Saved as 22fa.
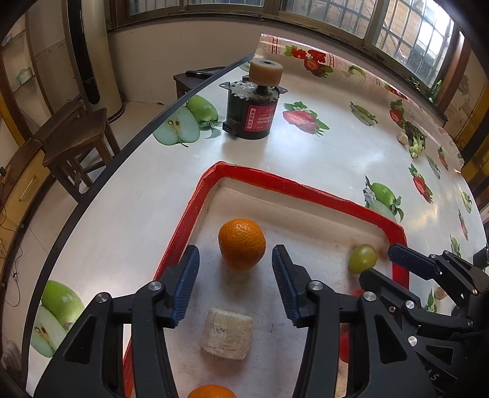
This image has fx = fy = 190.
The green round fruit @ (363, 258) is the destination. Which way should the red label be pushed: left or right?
right
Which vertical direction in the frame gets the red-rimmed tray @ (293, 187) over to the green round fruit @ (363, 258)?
down
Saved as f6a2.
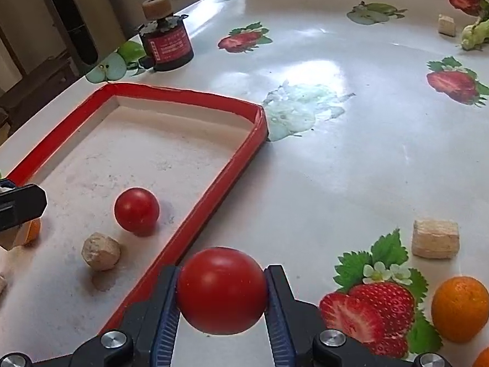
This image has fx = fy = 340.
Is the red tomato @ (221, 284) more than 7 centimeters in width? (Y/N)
N
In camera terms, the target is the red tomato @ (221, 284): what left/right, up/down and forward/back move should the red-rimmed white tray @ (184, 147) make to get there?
3.1 centimeters to the right, 6.3 centimeters down, 19.4 centimeters back
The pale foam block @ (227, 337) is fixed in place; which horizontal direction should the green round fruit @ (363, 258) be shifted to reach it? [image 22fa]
left
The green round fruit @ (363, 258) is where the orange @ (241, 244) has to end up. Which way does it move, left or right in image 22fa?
right
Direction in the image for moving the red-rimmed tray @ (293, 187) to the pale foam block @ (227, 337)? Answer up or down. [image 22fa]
down
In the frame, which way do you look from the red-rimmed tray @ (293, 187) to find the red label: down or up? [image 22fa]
up
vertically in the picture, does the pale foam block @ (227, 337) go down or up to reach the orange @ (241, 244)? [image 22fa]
up
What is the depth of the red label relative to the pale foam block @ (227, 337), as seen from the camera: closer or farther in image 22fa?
farther
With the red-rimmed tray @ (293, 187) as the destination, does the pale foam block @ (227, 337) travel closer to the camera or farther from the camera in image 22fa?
farther
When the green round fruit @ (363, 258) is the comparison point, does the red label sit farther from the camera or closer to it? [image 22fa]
farther
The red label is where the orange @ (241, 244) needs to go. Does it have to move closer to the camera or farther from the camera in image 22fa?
farther
